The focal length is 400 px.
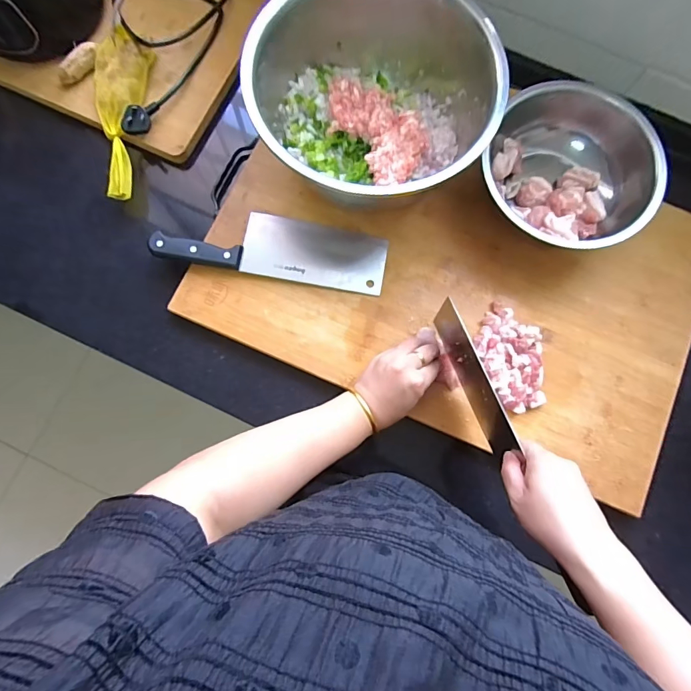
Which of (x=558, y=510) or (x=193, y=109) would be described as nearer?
(x=558, y=510)

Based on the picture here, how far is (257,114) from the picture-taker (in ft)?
1.356

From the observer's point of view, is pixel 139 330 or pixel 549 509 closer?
pixel 549 509

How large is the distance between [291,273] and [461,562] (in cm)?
36.7

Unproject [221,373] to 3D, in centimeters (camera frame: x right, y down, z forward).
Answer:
(-15.2, 3.5, 49.4)

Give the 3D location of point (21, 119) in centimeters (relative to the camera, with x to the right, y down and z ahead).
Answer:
(-44.1, -30.7, 54.8)

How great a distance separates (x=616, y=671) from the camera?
7.04 inches

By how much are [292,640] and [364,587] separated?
0.122 ft

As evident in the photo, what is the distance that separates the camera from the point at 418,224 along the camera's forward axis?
510 mm

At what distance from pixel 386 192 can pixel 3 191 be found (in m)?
0.511

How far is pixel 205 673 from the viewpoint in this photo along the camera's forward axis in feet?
0.464

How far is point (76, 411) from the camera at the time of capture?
60.51 inches

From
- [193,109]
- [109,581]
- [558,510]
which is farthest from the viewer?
[193,109]

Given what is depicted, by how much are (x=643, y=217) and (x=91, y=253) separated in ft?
2.181

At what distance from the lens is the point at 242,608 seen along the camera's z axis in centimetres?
16.5

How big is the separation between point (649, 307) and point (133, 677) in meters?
0.594

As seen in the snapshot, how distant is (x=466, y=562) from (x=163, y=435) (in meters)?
1.928

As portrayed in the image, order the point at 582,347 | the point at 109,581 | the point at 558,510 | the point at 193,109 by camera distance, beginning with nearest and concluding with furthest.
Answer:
the point at 109,581 → the point at 558,510 → the point at 582,347 → the point at 193,109

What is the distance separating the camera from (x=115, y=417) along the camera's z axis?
1694 millimetres

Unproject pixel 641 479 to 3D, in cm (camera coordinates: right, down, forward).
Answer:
(33.6, 15.3, 45.8)

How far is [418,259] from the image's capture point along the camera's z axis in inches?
19.82

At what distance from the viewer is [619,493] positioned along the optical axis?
455 millimetres

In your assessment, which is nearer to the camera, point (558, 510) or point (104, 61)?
point (558, 510)
